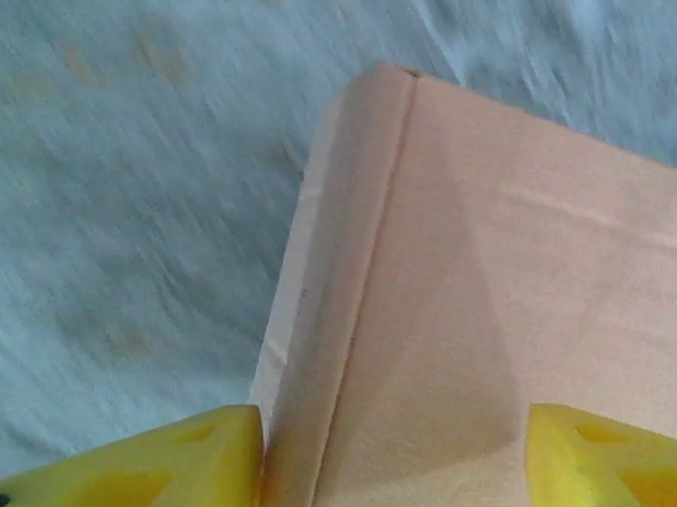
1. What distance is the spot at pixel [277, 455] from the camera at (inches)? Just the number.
4
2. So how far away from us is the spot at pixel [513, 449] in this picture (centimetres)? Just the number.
10
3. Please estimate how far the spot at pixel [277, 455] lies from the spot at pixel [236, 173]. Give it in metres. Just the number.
0.09
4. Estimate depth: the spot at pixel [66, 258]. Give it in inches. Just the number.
6
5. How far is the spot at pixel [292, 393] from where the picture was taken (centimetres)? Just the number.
9
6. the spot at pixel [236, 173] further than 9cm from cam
yes
